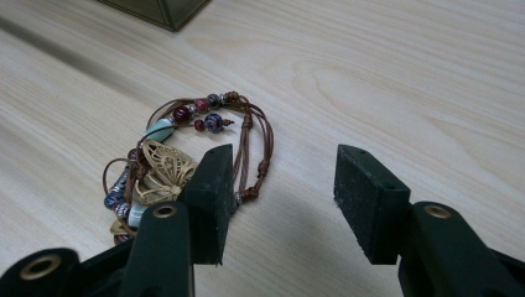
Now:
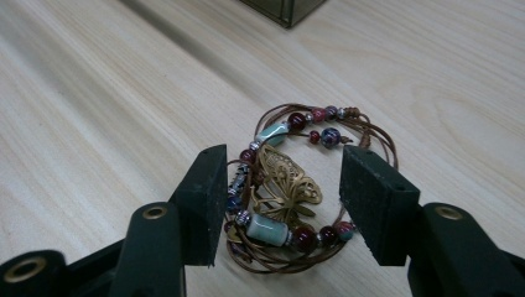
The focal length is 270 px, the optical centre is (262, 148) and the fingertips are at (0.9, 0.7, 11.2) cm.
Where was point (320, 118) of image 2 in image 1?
[202, 107]
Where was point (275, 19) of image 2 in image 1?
[161, 24]
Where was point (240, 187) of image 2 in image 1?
[124, 183]
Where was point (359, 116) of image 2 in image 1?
[239, 99]
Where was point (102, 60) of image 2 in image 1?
out of view
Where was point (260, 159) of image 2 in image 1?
[145, 154]
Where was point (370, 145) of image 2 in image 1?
[253, 122]
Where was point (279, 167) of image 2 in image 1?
[165, 159]
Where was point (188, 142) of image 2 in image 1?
[82, 154]
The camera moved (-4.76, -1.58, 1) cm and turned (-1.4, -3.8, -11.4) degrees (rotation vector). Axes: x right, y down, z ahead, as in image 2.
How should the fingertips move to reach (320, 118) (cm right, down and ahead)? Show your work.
In image 1: (202, 107)
Lens distortion: small
With the camera's turn undone = (202, 107) rotated by (1.4, 3.8, 11.4) degrees = (230, 92)
Shift in x = 230 - 320 = -90 px
Pixels from centre = 230 - 262 = -32 px
Depth = (focal length * move right - pixels from centre * move ahead) / shift = (270 * (-4.76) - (-32) * 1) / (-90) = (-1285.2 - (-32)) / (-90) = -1253.2 / (-90) = 13.9 cm
Right of the camera = (x - centre x) * depth / focal length = (320 - 262) * 13.9 / 270 = 3.0 cm
Down from the camera = (y - centre y) * depth / focal length = (118 - 148) * 13.9 / 270 = -1.5 cm
From the fingertips = (right, down, depth) - fingertips = (3.0, -1.5, 13.9) - (0.9, 0.7, 11.2) = (2.1, -2.2, 2.7) cm
If I closed now, would that point be between the fingertips? no
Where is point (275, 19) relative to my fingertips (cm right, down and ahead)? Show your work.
In image 1: (161, 24)
Lens distortion: small
With the camera's turn undone = (161, 24) rotated by (1.4, 3.8, 11.4) degrees = (206, 3)
Shift in x = 206 - 275 = -69 px
Pixels from centre = 206 - 262 = -56 px
Depth = (focal length * move right - pixels from centre * move ahead) / shift = (270 * (-4.76) - (-56) * 1) / (-69) = (-1285.2 - (-56)) / (-69) = -1229.2 / (-69) = 17.8 cm
Right of the camera = (x - centre x) * depth / focal length = (275 - 262) * 17.8 / 270 = 0.9 cm
Down from the camera = (y - centre y) * depth / focal length = (19 - 148) * 17.8 / 270 = -8.5 cm
From the fingertips = (right, down, depth) - fingertips = (0.9, -8.5, 17.8) - (0.9, 0.7, 11.2) = (0.0, -9.2, 6.6) cm
If I closed now, would that point be between the fingertips? no
